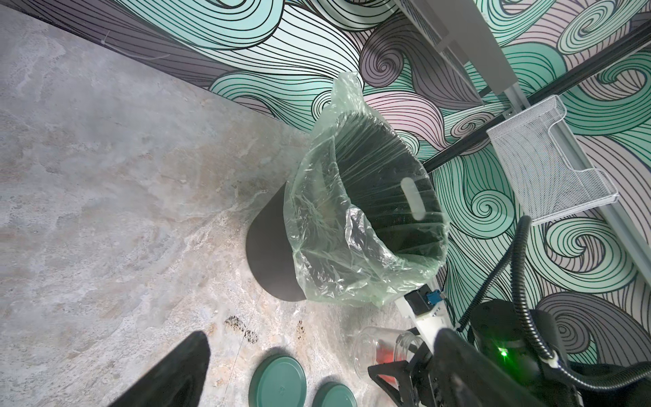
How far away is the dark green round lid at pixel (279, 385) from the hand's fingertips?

About 0.310 metres.

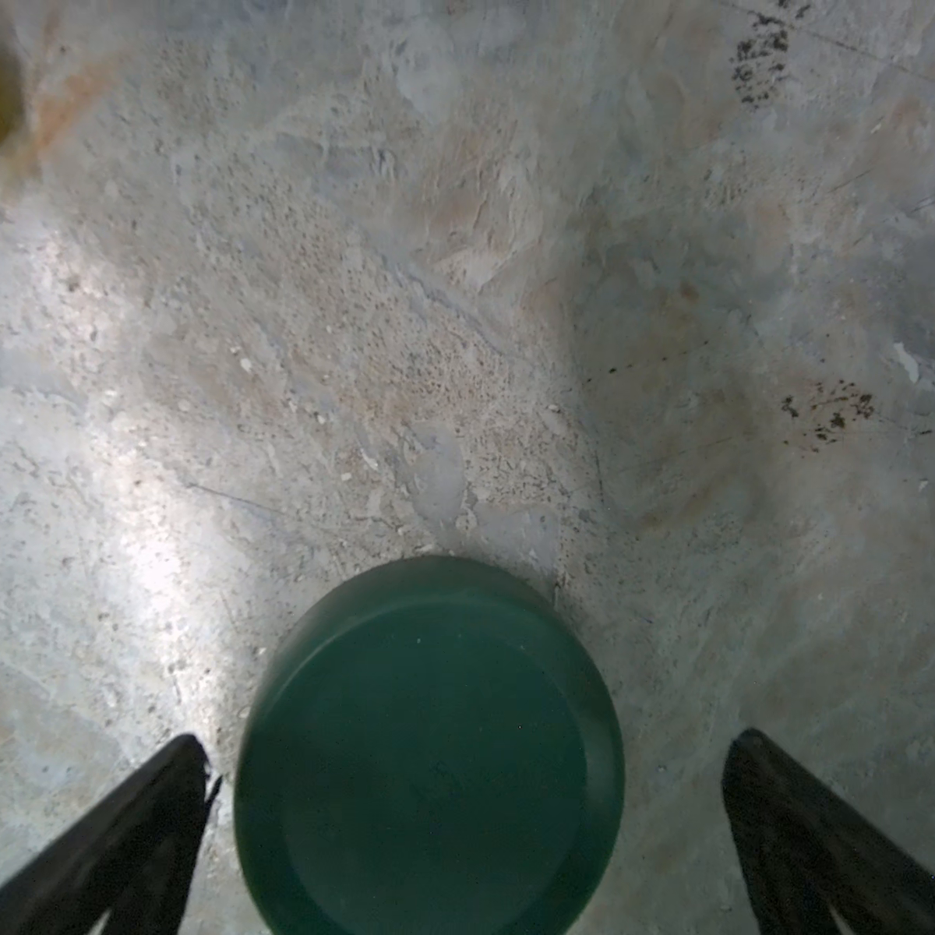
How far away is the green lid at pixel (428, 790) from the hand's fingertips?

About 0.014 metres.

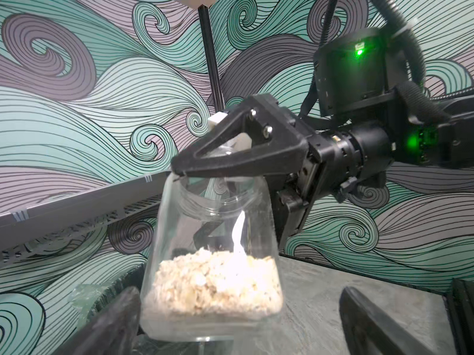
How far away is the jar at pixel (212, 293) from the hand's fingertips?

About 0.013 metres.

